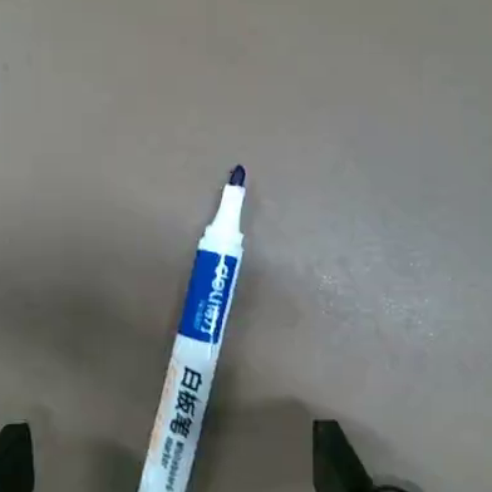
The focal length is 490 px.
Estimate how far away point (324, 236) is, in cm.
16.4
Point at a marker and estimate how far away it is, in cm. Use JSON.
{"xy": [211, 285], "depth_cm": 15.3}
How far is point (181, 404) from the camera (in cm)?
15.2
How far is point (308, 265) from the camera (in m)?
0.164
